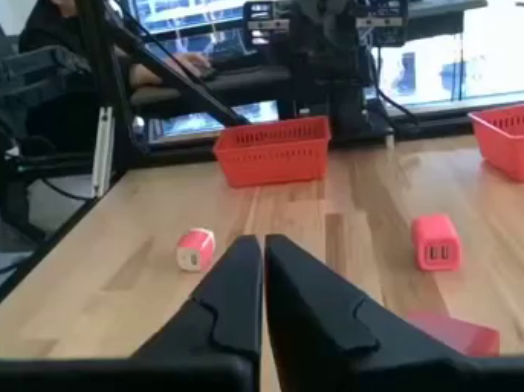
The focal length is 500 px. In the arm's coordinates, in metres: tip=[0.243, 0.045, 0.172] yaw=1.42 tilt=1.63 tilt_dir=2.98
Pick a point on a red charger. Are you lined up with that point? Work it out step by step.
Red charger: at (434, 234)
Where the gripper would land if it went straight down: below the image
Gap right in the image ≈ 0.140 m
Gap up in the image ≈ 0.278 m
Image right, in the arm's axes = (cos(yaw), sin(yaw)) = (cos(1.42), sin(1.42)) = (0.150, 0.989)
Image up, in the arm's axes = (-sin(yaw), cos(yaw)) = (-0.989, 0.150)
Move = gap right × image right + gap up × image up = 0.140 × (0.150, 0.989) + 0.278 × (-0.989, 0.150) = (-0.254, 0.180) m
New position = tip + move = (0.243, 0.045) + (-0.254, 0.180) = (-0.011, 0.225) m
Length of the move = √((-0.254)² + 0.180²) = 0.311 m
Lined up (within 0.02 m)? 0.311 ≥ 0.02, so no
